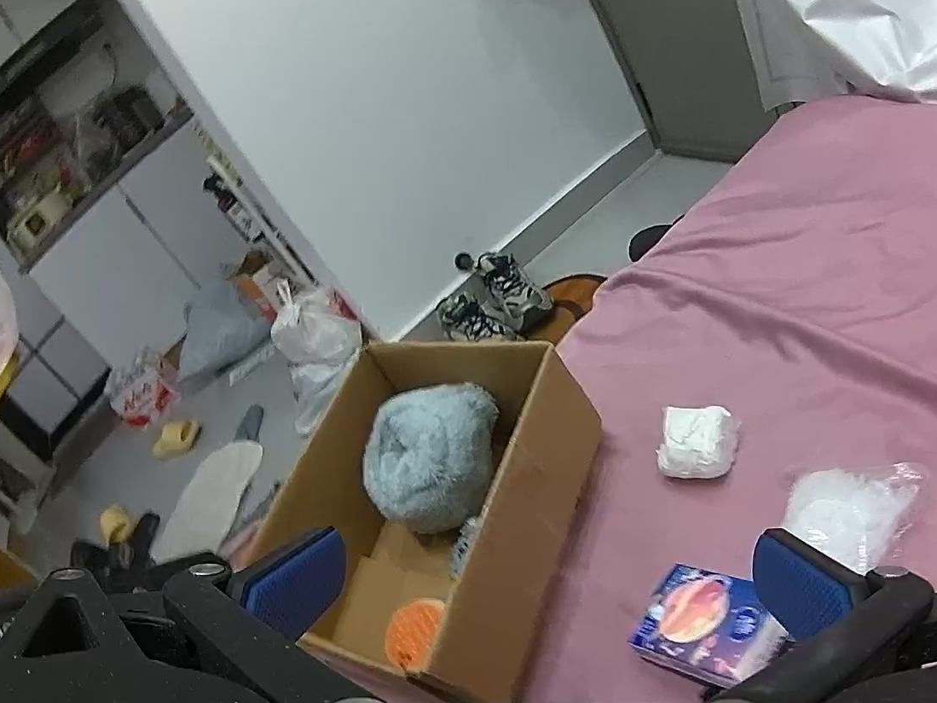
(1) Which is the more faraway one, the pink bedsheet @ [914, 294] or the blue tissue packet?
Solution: pink bedsheet
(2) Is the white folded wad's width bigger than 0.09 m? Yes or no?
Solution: no
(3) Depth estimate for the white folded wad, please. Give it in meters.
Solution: 0.341
